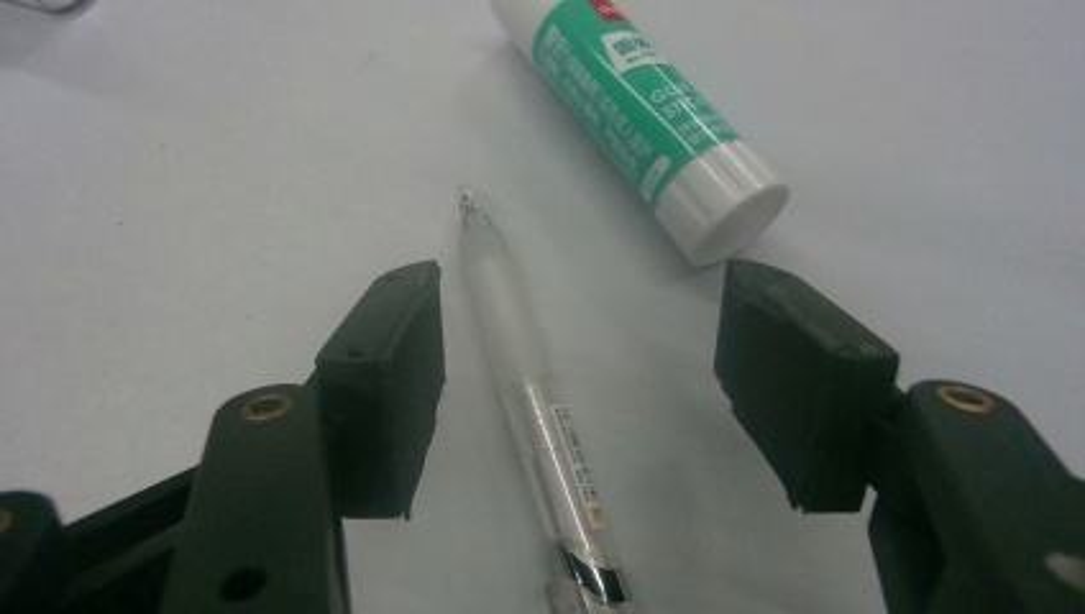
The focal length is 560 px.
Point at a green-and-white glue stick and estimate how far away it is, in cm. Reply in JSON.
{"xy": [641, 108], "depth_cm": 12.1}
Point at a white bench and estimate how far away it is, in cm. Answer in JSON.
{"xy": [193, 193], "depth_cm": 14.8}
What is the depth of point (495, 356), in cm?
12.3
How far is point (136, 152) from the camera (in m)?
0.156
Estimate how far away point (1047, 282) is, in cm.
12.6
